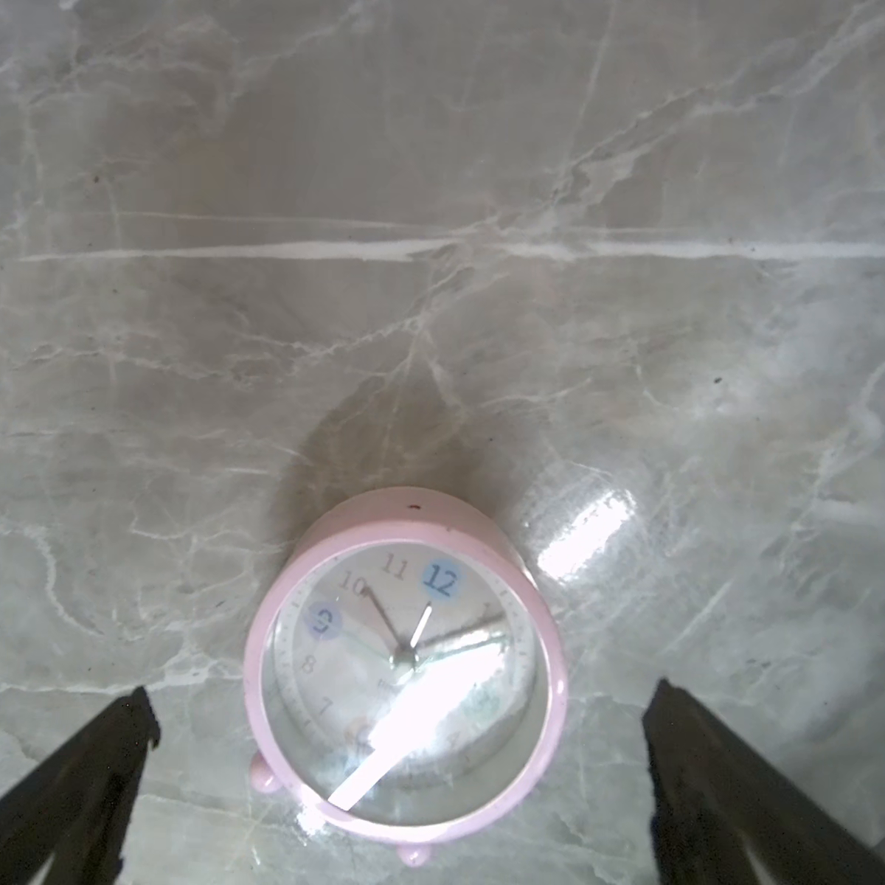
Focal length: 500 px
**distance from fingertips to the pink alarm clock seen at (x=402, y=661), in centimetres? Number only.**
4.6

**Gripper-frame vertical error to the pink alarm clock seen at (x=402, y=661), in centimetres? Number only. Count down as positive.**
2.7

